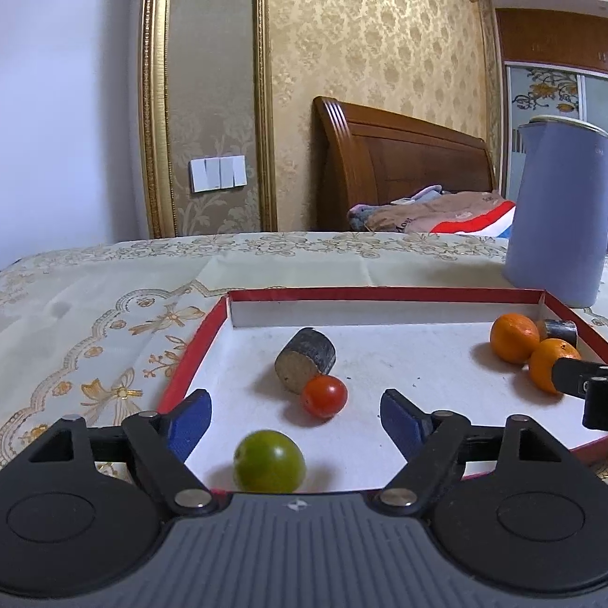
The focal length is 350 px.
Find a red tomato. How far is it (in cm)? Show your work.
Position in the image: (323, 396)
Edge pixels: (308, 412), (340, 380)
Size in the image = sqrt((340 - 308)^2 + (412 - 380)^2) = 45 px
Physical size: about 2.7 cm
Distance = focal length * physical size / size in the image = 350 * 2.7 / 45 = 21.0 cm
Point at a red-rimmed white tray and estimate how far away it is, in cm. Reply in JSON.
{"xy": [216, 323], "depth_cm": 26.2}
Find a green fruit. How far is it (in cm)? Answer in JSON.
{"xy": [270, 461], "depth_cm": 14.0}
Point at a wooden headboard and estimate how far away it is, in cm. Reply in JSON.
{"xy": [403, 155], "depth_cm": 135.8}
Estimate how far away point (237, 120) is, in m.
0.871
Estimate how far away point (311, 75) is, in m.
1.031
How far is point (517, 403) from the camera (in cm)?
20.0
